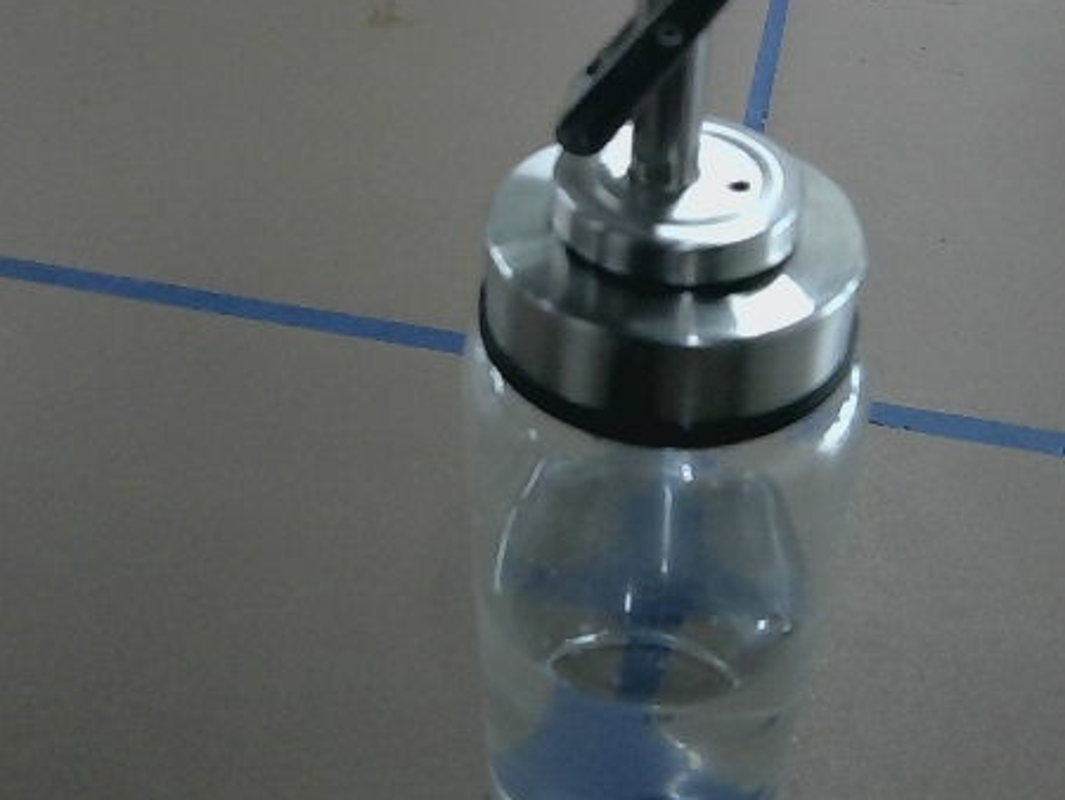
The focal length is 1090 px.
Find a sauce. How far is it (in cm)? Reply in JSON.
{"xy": [640, 713], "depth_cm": 16.8}
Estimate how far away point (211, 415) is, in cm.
33.8
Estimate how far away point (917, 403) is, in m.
0.356
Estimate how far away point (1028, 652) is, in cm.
28.6
